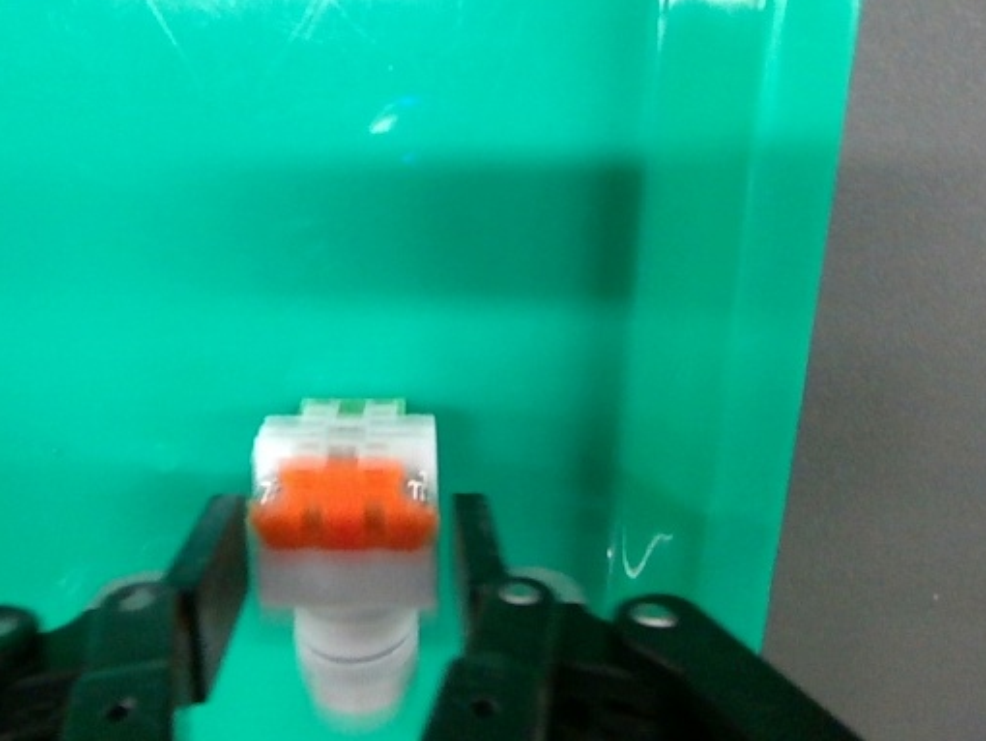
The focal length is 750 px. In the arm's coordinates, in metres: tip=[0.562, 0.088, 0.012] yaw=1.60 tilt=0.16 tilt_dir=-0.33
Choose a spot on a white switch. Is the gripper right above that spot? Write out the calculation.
White switch: pixel (347, 521)
Going straight down, the gripper lands at: (349, 568)
Error right in the image ≈ 0.003 m
Error up in the image ≈ 0.021 m
Image right, in the arm's axes = (cos(yaw), sin(yaw)) = (cos(1.60), sin(1.60)) = (-0.029, 1.000)
Image up, in the arm's axes = (-sin(yaw), cos(yaw)) = (-1.000, -0.029)
Move = error right × image right + error up × image up = 0.003 × (-0.029, 1.000) + 0.021 × (-1.000, -0.029) = (-0.021, 0.002) m
Goal = tip + move = (0.562, 0.088) + (-0.021, 0.002) = (0.541, 0.090) m
Distance to move = √((-0.021)² + 0.002²) = 0.021 m
Lined up (within 0.02 m)? 0.021 ≥ 0.02, so no
